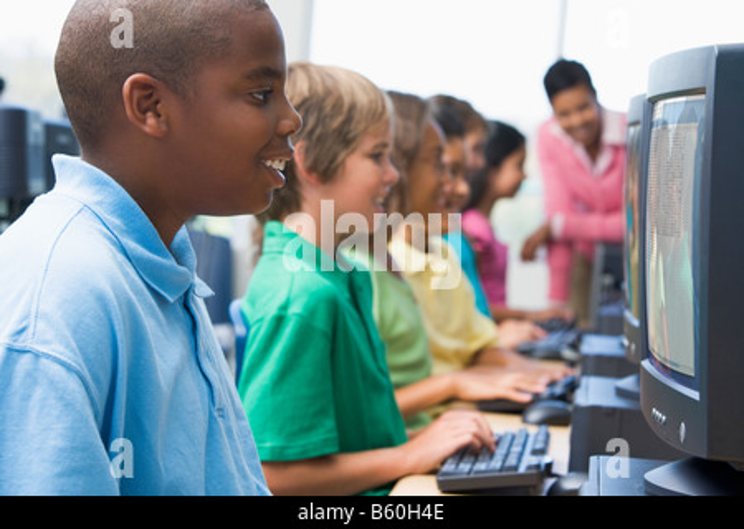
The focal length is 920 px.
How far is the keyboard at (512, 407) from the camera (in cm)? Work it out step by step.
Edge pixels: (478, 409), (579, 379)
Real span: about 21.5 cm
Span in the image = sqrt((579 - 478)^2 + (409 - 379)^2) = 105 px
Distance from the camera = focal length * real span / span in the image = 920 * 21.5 / 105 = 188.4 cm
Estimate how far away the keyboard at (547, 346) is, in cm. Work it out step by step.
Edge pixels: (516, 348), (579, 347)
Real span: about 18.1 cm
Span in the image = sqrt((579 - 516)^2 + (348 - 347)^2) = 63 px
Distance from the camera = focal length * real span / span in the image = 920 * 18.1 / 63 = 264.3 cm
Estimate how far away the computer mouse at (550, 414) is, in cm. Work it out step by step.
Edge pixels: (523, 412), (571, 413)
Real span: about 9.1 cm
Span in the image = sqrt((571 - 523)^2 + (413 - 412)^2) = 48 px
Distance from the camera = focal length * real span / span in the image = 920 * 9.1 / 48 = 174.4 cm
